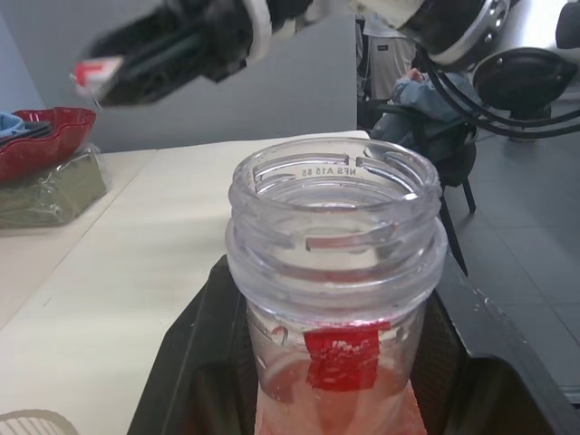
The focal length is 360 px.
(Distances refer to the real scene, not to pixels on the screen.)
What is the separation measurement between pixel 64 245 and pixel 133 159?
0.259 m

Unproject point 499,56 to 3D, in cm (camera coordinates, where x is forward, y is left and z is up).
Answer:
(25.0, -15.0, 11.4)

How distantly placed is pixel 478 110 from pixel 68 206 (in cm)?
46.3

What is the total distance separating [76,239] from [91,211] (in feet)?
0.218

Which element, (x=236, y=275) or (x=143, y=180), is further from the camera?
(x=143, y=180)

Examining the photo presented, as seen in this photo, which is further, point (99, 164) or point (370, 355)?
point (99, 164)

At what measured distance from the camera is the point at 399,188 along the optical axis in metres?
0.071

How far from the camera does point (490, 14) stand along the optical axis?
0.782 feet

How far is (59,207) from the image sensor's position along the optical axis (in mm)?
436

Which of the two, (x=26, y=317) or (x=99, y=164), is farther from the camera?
(x=99, y=164)

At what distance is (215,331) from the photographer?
61 mm

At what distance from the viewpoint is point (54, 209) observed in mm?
431

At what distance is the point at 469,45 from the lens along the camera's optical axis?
0.819 feet

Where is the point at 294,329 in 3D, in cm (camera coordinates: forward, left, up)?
(5.9, -0.1, -1.8)

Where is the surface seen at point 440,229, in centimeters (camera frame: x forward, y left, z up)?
(6.2, -2.6, -0.2)

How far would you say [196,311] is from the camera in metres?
0.065

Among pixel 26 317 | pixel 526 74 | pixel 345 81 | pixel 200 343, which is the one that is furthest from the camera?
pixel 345 81

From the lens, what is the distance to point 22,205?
421 millimetres

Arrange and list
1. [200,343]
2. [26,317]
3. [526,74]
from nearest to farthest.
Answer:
1. [200,343]
2. [526,74]
3. [26,317]

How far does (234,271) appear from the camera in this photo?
0.063m

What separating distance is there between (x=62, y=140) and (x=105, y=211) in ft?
0.336

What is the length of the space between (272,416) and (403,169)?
56 mm

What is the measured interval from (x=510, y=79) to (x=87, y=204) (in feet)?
1.624
